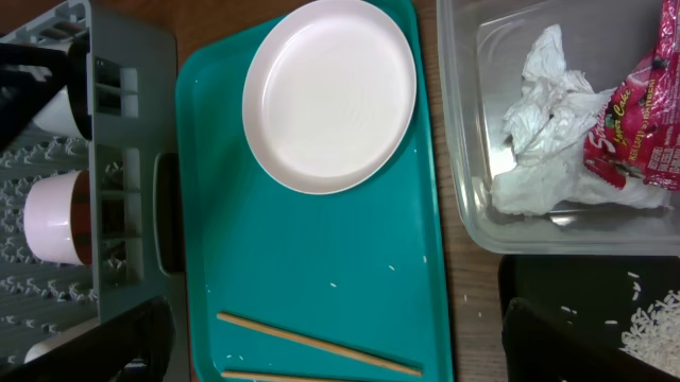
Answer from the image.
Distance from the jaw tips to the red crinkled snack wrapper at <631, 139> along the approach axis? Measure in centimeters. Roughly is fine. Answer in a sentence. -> The fingertips would draw even with the red crinkled snack wrapper at <631, 139> after a forward move of 12 cm.
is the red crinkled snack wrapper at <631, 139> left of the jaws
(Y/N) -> N.
